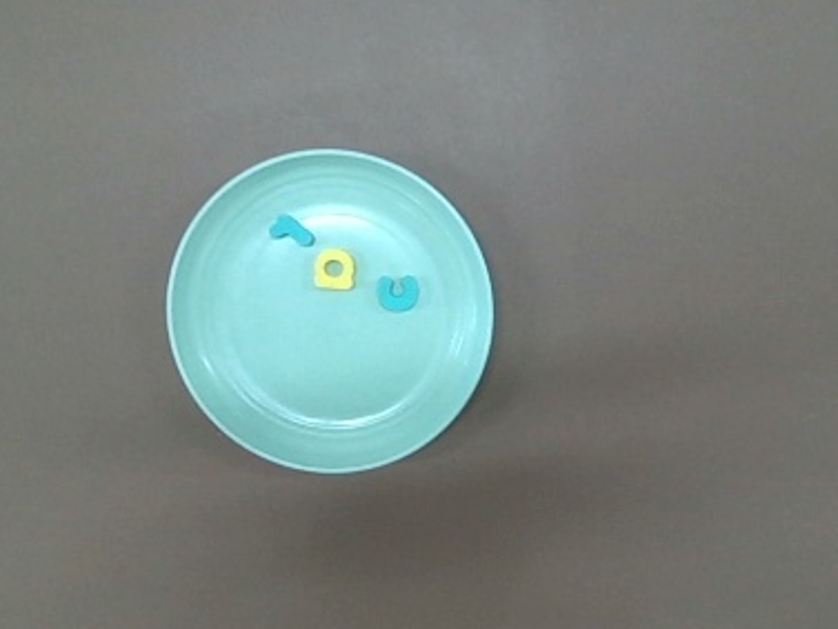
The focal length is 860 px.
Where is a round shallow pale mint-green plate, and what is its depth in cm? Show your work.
Location: (325, 381)
Edges: (167, 311), (492, 311)
Span in the image = 492 − 167 = 325 px
Real span ≈ 19.6 cm
Distance from the camera = focal length × real span / span in the image = 860 × 19.6 / 325 = 51.9 cm
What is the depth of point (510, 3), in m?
0.515
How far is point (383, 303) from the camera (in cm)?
53.7
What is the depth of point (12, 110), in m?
0.528
